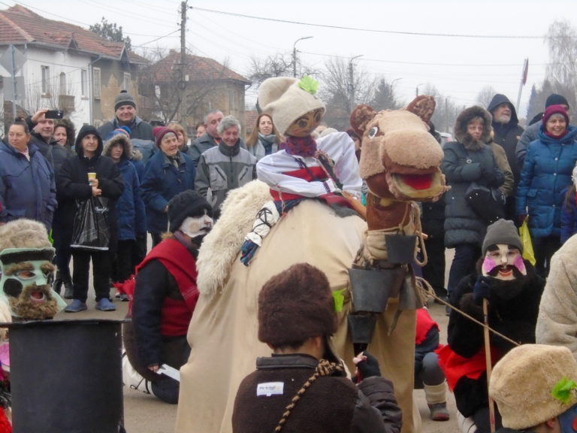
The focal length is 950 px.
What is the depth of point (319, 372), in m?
3.086
